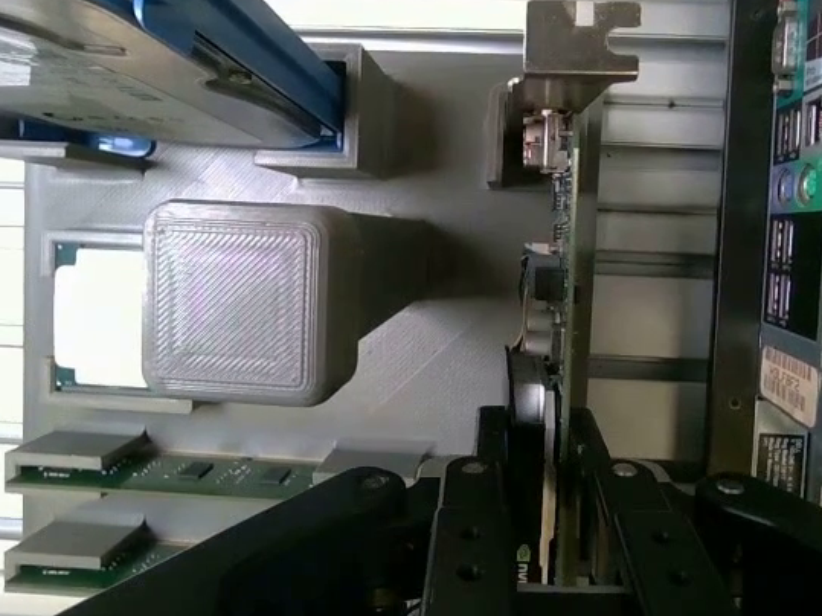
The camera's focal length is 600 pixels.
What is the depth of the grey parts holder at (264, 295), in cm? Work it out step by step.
True size: about 2.8 cm
Edges: (280, 405), (287, 205)
Size in the image = sqrt((287 - 280)^2 + (405 - 205)^2) = 200 px
Distance from the camera = focal length * true size / size in the image = 600 * 2.8 / 200 = 8.4 cm
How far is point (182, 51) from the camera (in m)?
0.103
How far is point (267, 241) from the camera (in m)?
0.082
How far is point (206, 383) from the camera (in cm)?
8.3
